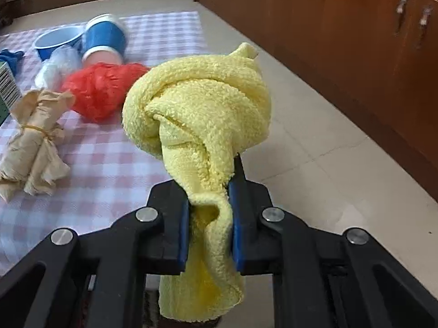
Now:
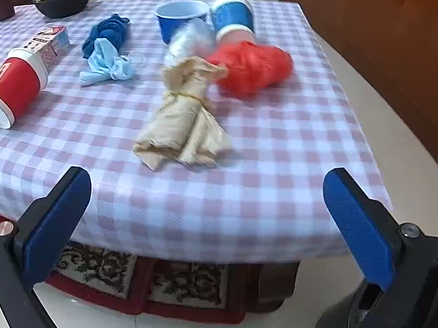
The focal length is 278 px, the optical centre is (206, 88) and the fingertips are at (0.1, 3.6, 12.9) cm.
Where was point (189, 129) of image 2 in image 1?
[31, 160]
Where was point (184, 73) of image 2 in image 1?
[33, 105]
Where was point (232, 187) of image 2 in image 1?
[67, 215]
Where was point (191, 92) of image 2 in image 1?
[35, 124]
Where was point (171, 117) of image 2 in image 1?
[16, 150]
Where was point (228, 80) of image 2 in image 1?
[79, 106]
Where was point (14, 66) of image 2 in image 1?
out of view
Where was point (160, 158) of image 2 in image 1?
[11, 190]
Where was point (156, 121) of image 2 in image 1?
[5, 154]
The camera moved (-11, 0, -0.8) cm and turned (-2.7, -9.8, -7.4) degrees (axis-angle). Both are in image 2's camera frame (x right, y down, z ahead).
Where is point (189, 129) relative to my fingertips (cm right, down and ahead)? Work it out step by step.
Match in image 1: (31, 160)
Lens distortion: too large to triangulate
Estimated depth ≈ 24.1 cm
Right of the camera = (x − centre x) × depth / focal length = (189 − 206) × 24.1 / 278 = -1.5 cm
Down from the camera = (y − centre y) × depth / focal length = (129 − 88) × 24.1 / 278 = 3.6 cm
From the fingertips = (right, down, depth) − fingertips = (-1.5, 3.6, 24.1) − (0.1, 3.6, 12.9) = (-1.6, 0.0, 11.2) cm
If I closed now, would that point be between the fingertips? no
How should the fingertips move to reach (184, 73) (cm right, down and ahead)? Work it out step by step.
Match in image 1: (33, 105)
Lens distortion: too large to triangulate
Estimated depth ≈ 26.7 cm
Right of the camera = (x − centre x) × depth / focal length = (184 − 206) × 26.7 / 278 = -2.1 cm
Down from the camera = (y − centre y) × depth / focal length = (73 − 88) × 26.7 / 278 = -1.4 cm
From the fingertips = (right, down, depth) − fingertips = (-2.1, -1.4, 26.7) − (0.1, 3.6, 12.9) = (-2.2, -5.0, 13.8) cm
If I closed now, would that point be between the fingertips? no
